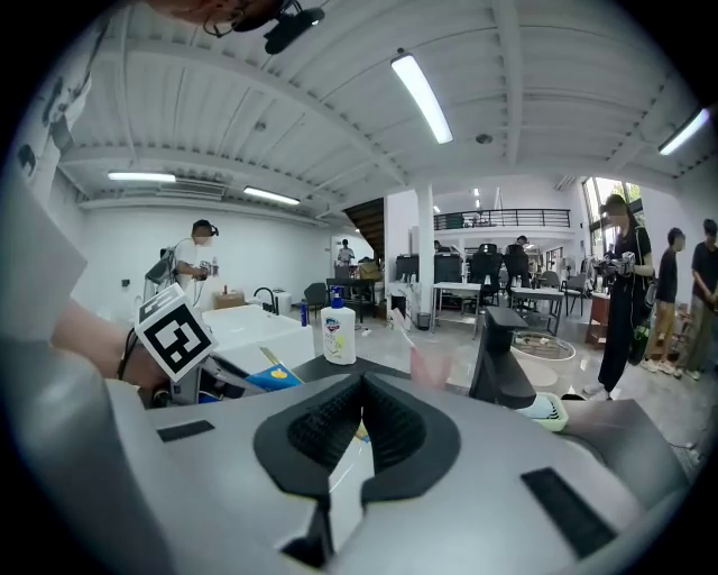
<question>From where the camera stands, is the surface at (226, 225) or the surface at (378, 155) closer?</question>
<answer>The surface at (378, 155) is nearer.</answer>
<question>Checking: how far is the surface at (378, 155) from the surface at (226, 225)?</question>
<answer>Roughly 3.79 m.</answer>
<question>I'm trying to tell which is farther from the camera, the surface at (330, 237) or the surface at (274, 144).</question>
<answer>The surface at (330, 237).</answer>
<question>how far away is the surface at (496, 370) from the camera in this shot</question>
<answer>Estimated at 0.18 m.</answer>
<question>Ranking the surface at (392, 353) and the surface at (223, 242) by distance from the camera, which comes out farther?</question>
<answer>The farther one is the surface at (223, 242).</answer>
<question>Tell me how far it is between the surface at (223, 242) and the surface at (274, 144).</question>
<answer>Straight line: 2.66 m.</answer>
